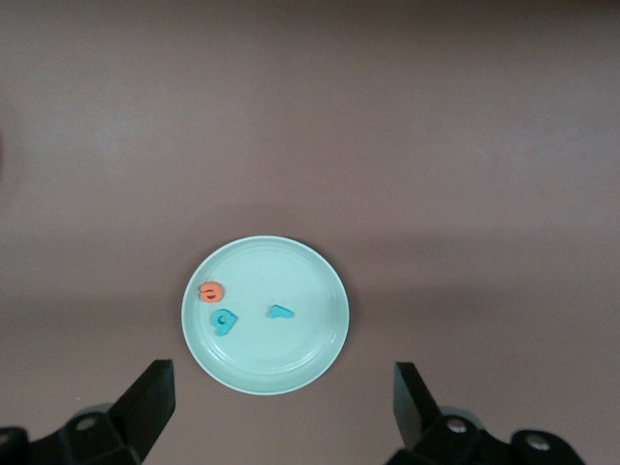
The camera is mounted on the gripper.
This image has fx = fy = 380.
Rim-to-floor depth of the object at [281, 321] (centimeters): 2.0
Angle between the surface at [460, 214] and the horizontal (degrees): 0
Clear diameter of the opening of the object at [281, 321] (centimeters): 18.9
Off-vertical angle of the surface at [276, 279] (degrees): 89
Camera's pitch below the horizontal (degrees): 82
